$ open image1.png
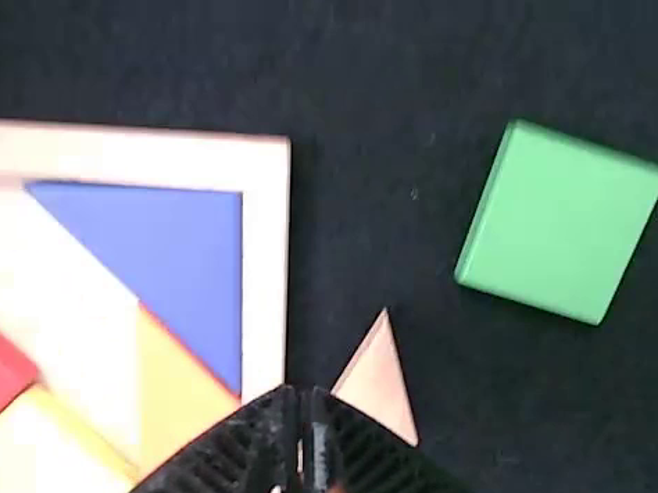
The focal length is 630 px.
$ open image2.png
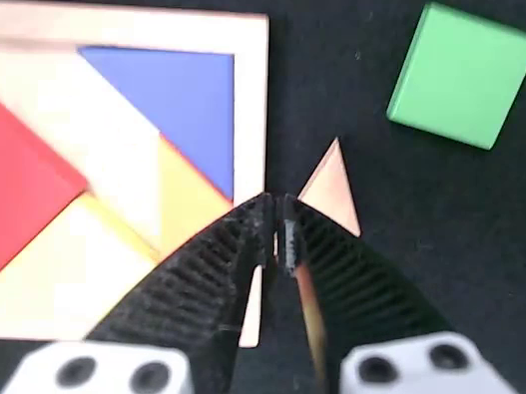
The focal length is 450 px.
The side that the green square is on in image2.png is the right.
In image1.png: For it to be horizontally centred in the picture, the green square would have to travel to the left.
